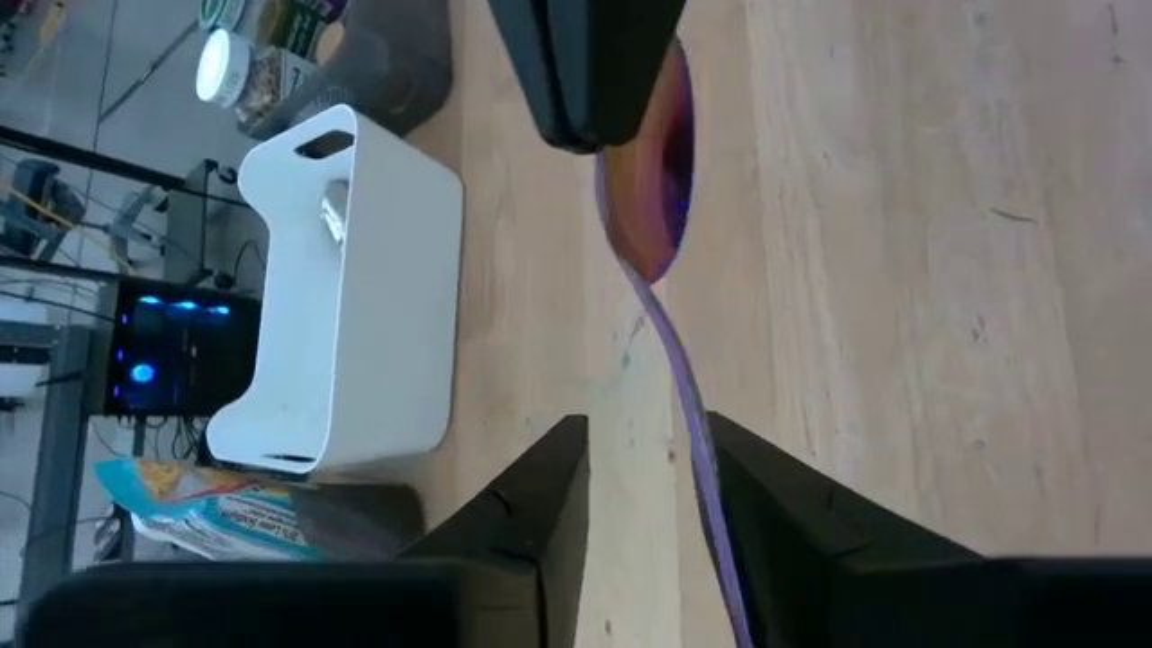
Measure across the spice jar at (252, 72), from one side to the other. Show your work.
Physical size: about 4.3 cm
Edges: (234, 108), (265, 47)
Size in the image = sqrt((265 - 234)^2 + (108 - 47)^2) = 68 px
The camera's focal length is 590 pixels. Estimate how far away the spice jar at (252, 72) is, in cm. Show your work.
Depth = focal length * physical size / size in the image = 590 * 4.3 / 68 = 37.3 cm
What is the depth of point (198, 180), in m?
2.722
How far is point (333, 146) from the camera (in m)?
0.362
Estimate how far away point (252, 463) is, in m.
0.326
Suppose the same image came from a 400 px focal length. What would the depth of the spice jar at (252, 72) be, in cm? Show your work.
Depth = focal length * physical size / size in the image = 400 * 4.3 / 68 = 25.3 cm
